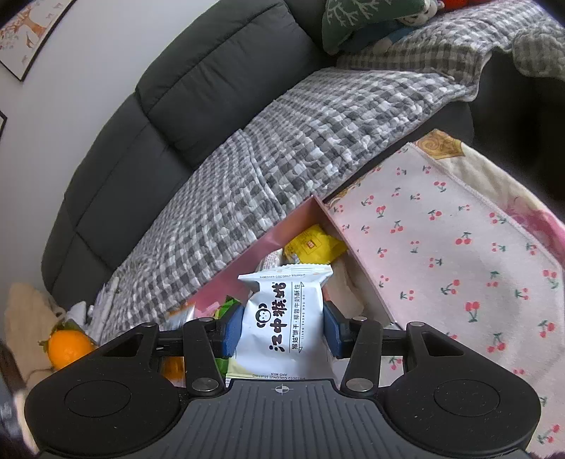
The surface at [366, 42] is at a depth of 48.7 cm.
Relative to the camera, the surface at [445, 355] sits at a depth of 6.8 cm.
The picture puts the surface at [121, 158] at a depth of 78.8 cm.
